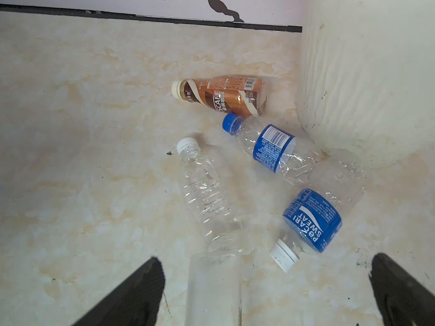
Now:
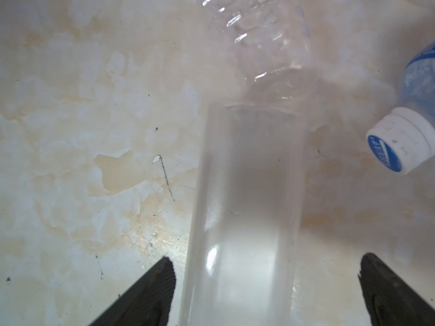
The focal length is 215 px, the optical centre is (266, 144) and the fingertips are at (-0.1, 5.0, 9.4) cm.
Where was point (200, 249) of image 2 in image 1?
out of view
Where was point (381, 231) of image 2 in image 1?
[294, 309]
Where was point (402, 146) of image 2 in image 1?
[278, 259]
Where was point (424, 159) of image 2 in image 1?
[291, 263]
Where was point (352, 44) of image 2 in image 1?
[262, 202]
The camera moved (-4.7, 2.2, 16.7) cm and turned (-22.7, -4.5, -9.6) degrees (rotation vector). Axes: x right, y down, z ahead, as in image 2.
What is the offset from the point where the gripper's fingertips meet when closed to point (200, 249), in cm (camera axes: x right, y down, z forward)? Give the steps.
In image 1: out of view, so can't triangulate
Estimated depth ~ 15.9 cm
Right of the camera ~ -4.9 cm
Down from the camera ~ 7.3 cm
Offset = (right, down, depth) - fingertips = (-4.9, 7.3, 15.9) - (-0.1, 5.0, 9.4) = (-4.8, 2.3, 6.5) cm
Between the fingers? no
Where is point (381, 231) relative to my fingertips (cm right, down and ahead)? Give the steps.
In image 1: (294, 309)
Lens distortion: small
With the camera's turn undone = (294, 309) rotated by (22.7, 4.5, 9.6) degrees = (288, 205)
Disparity in x = 288 - 381 = -93 px
Pixels from centre = 288 - 266 = 22 px
Depth = (focal length * move right - pixels from centre * move ahead) / disparity = (215 * (-4.7) - 22 * 16.7) / (-93) = (-1010.5 - 367.4) / (-93) = -1377.9 / (-93) = 14.8 cm
Right of the camera ~ 8.0 cm
Down from the camera ~ 5.7 cm
Offset = (right, down, depth) - fingertips = (8.0, 5.7, 14.8) - (-0.1, 5.0, 9.4) = (8.1, 0.7, 5.4) cm
Between the fingers? no
